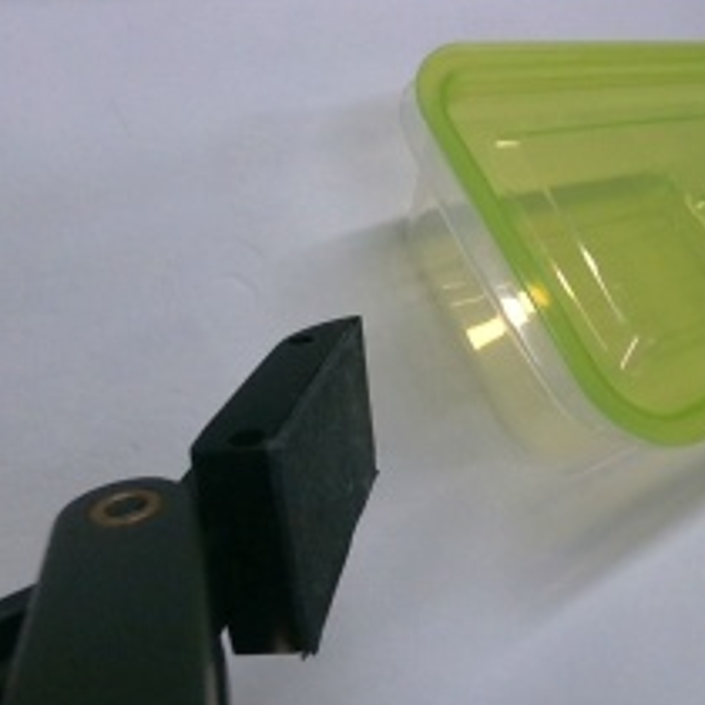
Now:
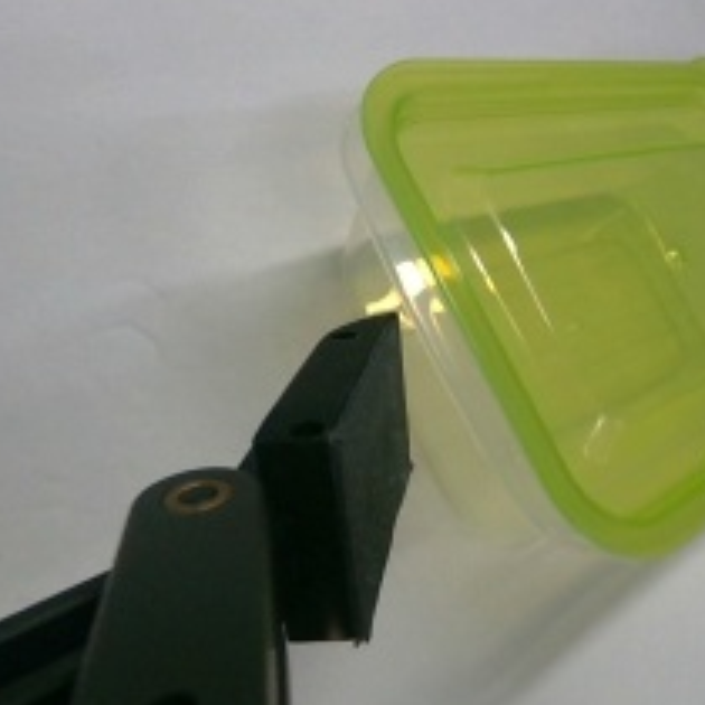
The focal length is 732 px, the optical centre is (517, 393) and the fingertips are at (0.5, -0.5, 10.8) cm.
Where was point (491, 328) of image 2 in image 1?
[547, 286]
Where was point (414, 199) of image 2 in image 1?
[474, 173]
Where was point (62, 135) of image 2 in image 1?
[179, 130]
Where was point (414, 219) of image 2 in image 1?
[475, 192]
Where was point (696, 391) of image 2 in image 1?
out of view
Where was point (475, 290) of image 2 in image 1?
[531, 253]
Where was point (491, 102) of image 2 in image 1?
[530, 82]
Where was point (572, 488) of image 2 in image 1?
[632, 411]
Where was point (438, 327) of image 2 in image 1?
[499, 284]
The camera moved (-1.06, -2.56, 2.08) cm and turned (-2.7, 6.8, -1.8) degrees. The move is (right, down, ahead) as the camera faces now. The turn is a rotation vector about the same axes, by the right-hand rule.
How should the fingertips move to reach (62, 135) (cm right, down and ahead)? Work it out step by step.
Same point in image 1: (179, 130)
Lens distortion: small
With the camera's turn undone = (179, 130) rotated by (2.7, -6.8, 1.8) degrees = (69, 58)
Disparity in y = 58 - 135 = -77 px
Pixels from centre = 58 - 393 = -335 px
Depth = (focal length * move down - pixels from centre * move ahead) / disparity = (732 * (-2.56) - (-335) * 2.08) / (-77) = (-1873.92 - (-696.8)) / (-77) = -1177.12 / (-77) = 15.3 cm
Right of the camera ≈ -9.7 cm
Down from the camera ≈ -5.4 cm
From the fingertips = (right, down, depth) - fingertips = (-9.7, -5.4, 15.3) - (0.5, -0.5, 10.8) = (-10.2, -4.9, 4.5) cm
Would closing now pinch that exact spot? no
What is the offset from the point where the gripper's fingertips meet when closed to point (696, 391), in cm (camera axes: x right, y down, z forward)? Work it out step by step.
Same point in image 1: out of view, so can't triangulate
Depth ≈ 17.1 cm
Right of the camera = (x - centre x) * depth / focal length = (696 - 517) * 17.1 / 732 = 4.2 cm
Down from the camera = (y - centre y) * depth / focal length = (391 - 393) * 17.1 / 732 = 0.0 cm
From the fingertips = (right, down, depth) - fingertips = (4.2, 0.0, 17.1) - (0.5, -0.5, 10.8) = (3.7, 0.5, 6.3) cm
Would closing now pinch that exact spot? no
